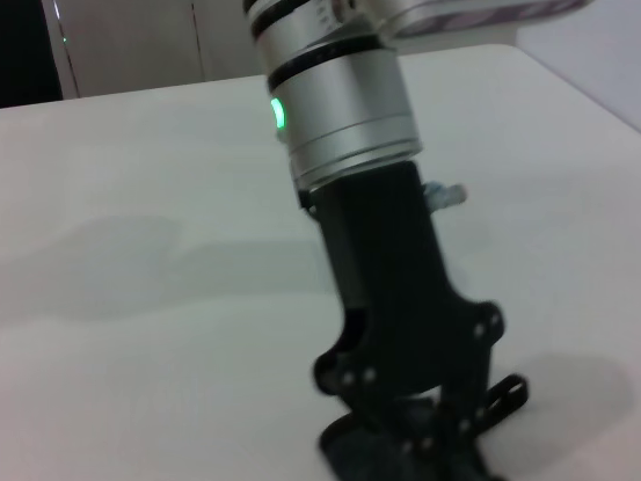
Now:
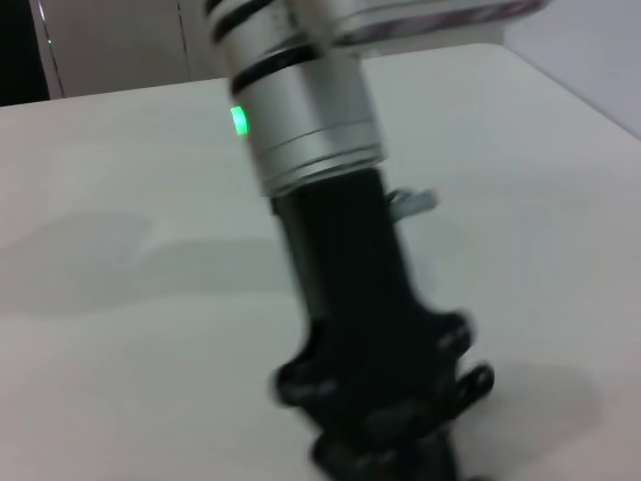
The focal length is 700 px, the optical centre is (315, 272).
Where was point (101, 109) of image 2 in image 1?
[120, 108]
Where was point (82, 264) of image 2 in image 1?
[106, 262]
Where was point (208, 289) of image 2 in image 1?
[230, 286]
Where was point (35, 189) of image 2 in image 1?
[57, 188]
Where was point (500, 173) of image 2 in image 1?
[521, 169]
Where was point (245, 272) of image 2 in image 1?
[267, 270]
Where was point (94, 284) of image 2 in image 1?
[118, 282]
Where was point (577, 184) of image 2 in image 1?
[600, 180]
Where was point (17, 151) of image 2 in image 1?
[39, 150]
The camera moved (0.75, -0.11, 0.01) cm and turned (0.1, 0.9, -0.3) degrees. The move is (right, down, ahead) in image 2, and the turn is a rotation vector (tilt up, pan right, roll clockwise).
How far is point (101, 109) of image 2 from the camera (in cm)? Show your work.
In image 1: (120, 108)
Lens distortion: small
Without the rotation = (120, 108) rotated by (-0.1, -0.9, 0.3) degrees = (109, 108)
Shift in x = 109 - 101 = 8 px, too small to triangulate
Depth ≈ 68.0 cm
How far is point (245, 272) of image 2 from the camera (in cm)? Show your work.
In image 1: (267, 270)
Lens distortion: small
Without the rotation = (267, 270) rotated by (-0.1, -0.9, 0.3) degrees = (256, 271)
Shift in x = 256 - 245 = 11 px
Pixels from centre = 256 - 315 = -59 px
Depth = (focal length × move right - pixels from centre × move ahead) / shift = (700 × 0.75 - (-59) × 0.01) / 11 = (525 - (-0.59)) / 11 = 525.59 / 11 = 47.8 cm
